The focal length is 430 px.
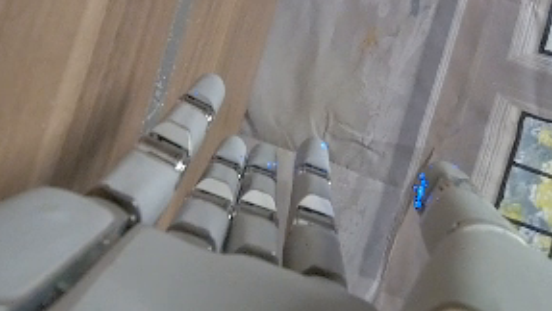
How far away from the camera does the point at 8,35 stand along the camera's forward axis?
0.409ft

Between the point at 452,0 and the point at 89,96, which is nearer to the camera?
the point at 89,96

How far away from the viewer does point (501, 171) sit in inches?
18.16

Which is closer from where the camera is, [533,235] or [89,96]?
[89,96]

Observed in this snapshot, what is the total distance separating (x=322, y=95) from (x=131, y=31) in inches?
12.70

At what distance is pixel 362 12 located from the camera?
49.5cm

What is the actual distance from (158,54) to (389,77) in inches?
12.69

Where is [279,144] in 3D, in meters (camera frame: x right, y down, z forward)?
(0.005, -0.011, 0.495)

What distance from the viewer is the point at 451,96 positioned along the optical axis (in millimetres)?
473

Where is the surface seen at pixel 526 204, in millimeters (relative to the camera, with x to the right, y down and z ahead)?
(270, 49, 457)

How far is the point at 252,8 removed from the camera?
1.290 ft

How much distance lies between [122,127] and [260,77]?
0.30 m

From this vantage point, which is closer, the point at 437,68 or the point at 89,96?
the point at 89,96

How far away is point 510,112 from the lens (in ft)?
1.52

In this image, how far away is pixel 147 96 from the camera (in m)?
0.23

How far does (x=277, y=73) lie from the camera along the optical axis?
1.639ft

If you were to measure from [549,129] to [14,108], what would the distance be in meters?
0.50

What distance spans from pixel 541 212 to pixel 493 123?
0.10 meters

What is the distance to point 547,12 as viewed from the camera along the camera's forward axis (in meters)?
0.47

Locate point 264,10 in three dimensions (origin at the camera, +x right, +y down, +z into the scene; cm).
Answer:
(-1.2, -14.0, 44.7)

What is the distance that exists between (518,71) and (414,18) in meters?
0.12
